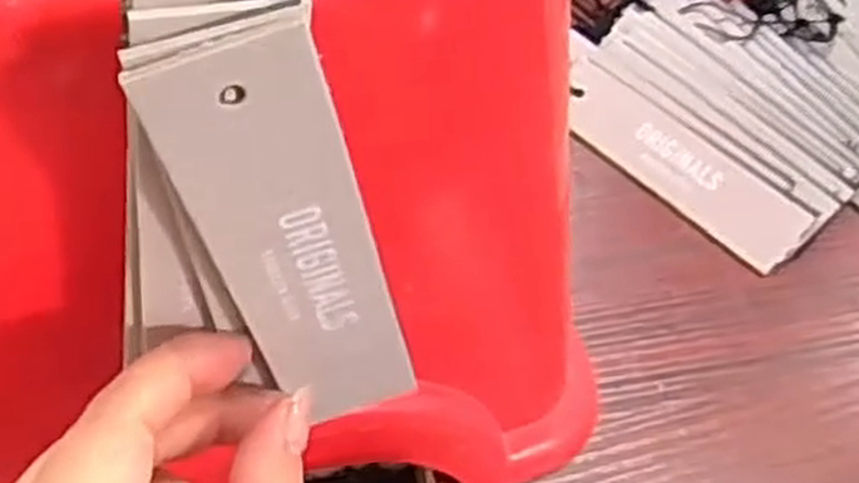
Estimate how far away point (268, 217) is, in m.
0.202
